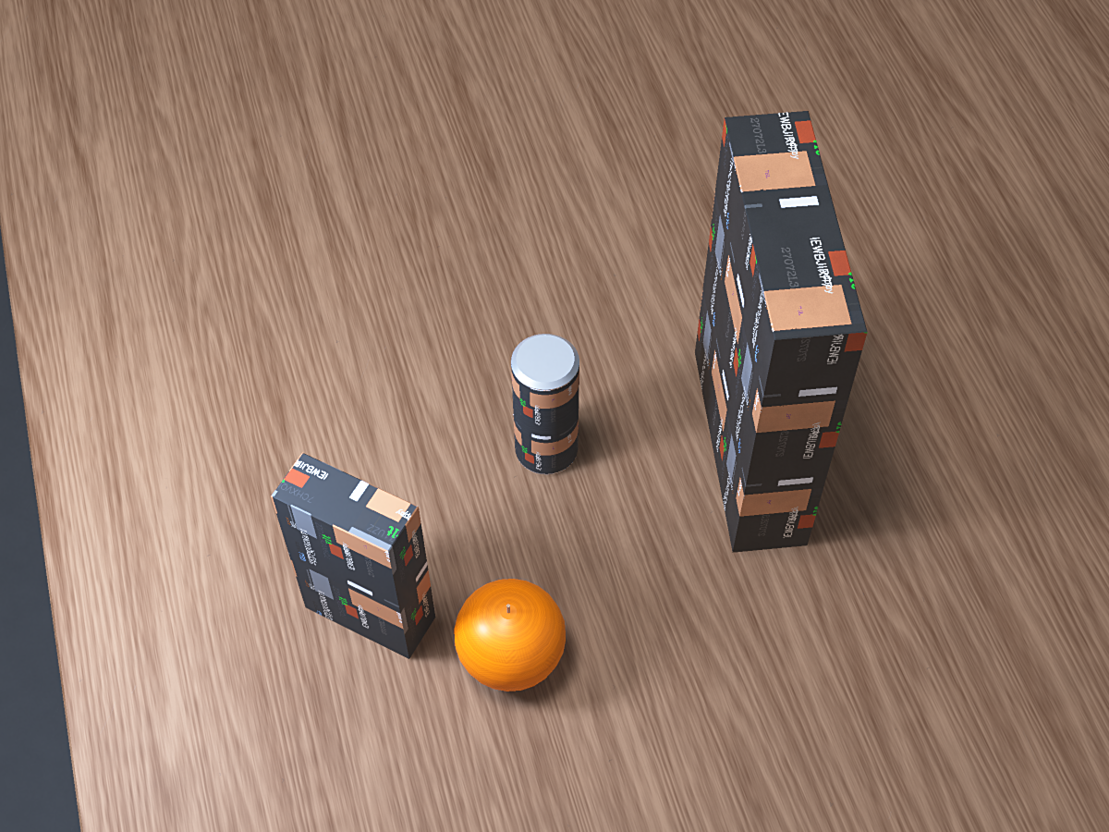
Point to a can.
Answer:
(545, 403)

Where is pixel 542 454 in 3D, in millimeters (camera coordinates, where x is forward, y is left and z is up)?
(1257, 10, -31)

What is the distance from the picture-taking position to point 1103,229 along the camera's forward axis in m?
1.432

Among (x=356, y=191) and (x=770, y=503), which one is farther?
(x=356, y=191)

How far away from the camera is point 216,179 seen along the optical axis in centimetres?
146.9

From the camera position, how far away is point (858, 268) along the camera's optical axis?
1.408 m

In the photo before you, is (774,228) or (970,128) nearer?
(774,228)

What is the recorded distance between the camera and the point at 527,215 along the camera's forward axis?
1443 mm

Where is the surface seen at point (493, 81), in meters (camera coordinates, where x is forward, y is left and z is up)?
(1.539, 0.061, 0.334)

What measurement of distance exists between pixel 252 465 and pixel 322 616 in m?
0.157

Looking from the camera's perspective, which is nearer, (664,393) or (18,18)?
(664,393)

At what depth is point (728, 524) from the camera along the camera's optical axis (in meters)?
1.253

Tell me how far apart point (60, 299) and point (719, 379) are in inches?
23.76

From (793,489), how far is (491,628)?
0.252m

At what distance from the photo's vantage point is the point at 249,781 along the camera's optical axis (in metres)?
1.144

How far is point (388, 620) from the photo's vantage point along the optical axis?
1.152 meters

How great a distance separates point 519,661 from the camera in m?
1.127

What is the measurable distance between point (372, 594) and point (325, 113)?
587 millimetres
